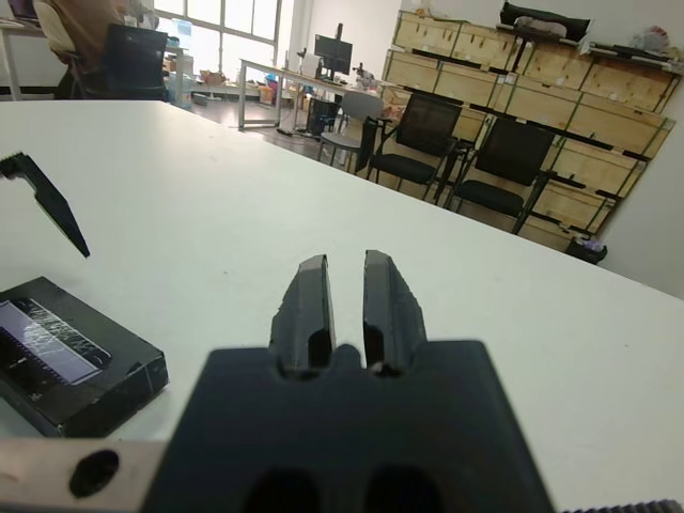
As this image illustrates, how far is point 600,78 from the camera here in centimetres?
237.2

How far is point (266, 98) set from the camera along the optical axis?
4.654 metres

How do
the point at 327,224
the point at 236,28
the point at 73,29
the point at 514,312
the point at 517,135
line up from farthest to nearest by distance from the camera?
1. the point at 236,28
2. the point at 517,135
3. the point at 73,29
4. the point at 327,224
5. the point at 514,312

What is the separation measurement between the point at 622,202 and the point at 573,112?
2.519 ft

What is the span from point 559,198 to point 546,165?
0.283 metres

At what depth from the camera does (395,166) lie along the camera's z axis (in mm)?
2544

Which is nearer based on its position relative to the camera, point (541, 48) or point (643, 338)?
point (643, 338)

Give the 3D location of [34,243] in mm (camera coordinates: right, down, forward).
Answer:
(-276, -27, 268)

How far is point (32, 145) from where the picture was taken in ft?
1.436

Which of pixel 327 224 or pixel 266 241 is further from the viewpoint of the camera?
pixel 327 224

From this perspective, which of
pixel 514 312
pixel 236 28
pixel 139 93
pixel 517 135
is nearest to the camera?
pixel 514 312

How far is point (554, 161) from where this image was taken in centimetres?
248.5

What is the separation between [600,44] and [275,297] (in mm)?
3260

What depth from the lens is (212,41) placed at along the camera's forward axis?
4.292m

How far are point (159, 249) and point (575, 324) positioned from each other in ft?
1.488

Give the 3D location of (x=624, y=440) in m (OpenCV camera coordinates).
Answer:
(0.204, 0.125, 0.233)

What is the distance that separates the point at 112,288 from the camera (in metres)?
0.246

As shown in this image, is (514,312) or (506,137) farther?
(506,137)

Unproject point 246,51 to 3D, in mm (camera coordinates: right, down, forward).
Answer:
(-1563, -3250, 4609)

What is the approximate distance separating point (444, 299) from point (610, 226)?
9.187 ft

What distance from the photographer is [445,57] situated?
2.868 meters

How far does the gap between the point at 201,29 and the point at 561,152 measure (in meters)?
4.607

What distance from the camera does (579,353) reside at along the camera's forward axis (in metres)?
0.319
